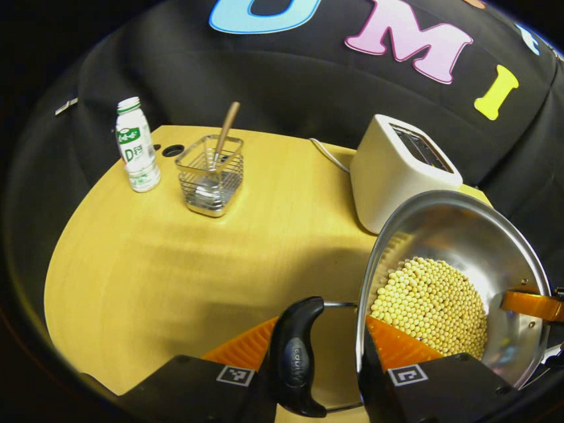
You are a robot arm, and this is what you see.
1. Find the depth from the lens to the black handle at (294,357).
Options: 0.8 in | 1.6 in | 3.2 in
3.2 in
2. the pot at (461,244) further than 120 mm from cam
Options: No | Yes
Yes
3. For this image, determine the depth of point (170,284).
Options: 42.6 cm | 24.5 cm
24.5 cm
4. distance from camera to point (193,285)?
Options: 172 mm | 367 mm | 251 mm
251 mm
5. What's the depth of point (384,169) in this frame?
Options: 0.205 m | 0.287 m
0.287 m
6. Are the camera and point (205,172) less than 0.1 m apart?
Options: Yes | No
No
